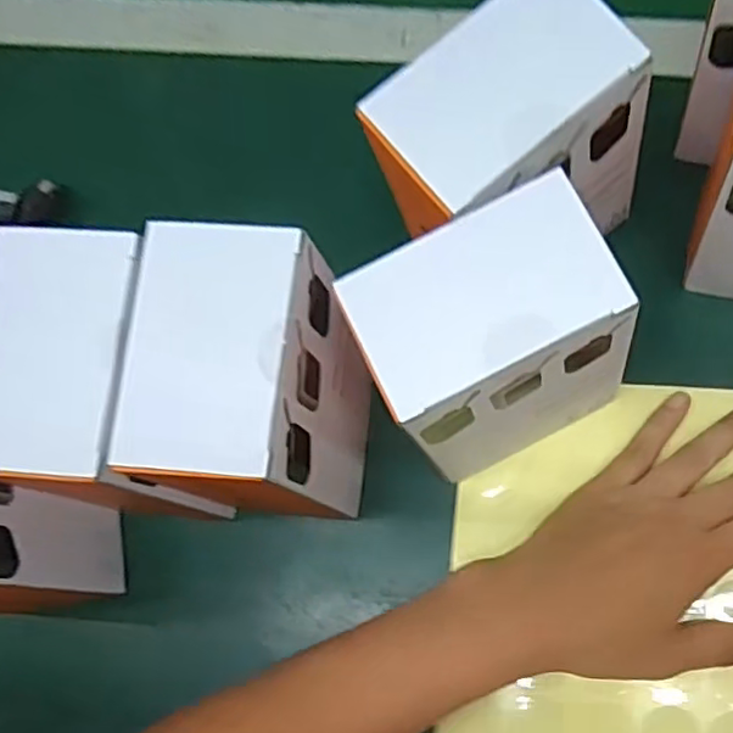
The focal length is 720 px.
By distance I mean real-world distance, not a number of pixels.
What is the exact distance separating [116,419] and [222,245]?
7.7 centimetres

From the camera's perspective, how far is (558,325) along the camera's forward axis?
259mm

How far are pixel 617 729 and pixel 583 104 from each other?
269mm

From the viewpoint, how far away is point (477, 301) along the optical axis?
26.8 centimetres

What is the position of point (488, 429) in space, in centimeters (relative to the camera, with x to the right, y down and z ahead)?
(5.4, 2.8, 30.4)

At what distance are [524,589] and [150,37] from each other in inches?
15.34

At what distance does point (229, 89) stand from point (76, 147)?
0.09m

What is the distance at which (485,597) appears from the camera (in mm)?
281

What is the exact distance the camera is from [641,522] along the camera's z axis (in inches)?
11.49

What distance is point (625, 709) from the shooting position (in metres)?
0.30

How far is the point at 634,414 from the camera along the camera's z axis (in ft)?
1.18

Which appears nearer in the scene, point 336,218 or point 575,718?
point 575,718

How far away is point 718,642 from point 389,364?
0.615 feet

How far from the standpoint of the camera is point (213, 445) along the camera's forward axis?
280 mm

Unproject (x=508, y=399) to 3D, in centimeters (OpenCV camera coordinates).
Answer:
(5.8, 1.5, 28.4)

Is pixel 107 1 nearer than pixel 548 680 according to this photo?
No

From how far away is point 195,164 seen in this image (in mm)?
473

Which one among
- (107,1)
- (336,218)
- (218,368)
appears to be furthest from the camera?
(107,1)

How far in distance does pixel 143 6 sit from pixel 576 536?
0.40m

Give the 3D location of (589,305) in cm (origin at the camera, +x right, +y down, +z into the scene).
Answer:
(8.2, -2.1, 25.8)

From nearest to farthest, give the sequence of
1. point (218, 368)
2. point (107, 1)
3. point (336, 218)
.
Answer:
point (218, 368), point (336, 218), point (107, 1)

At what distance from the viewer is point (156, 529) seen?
0.40m
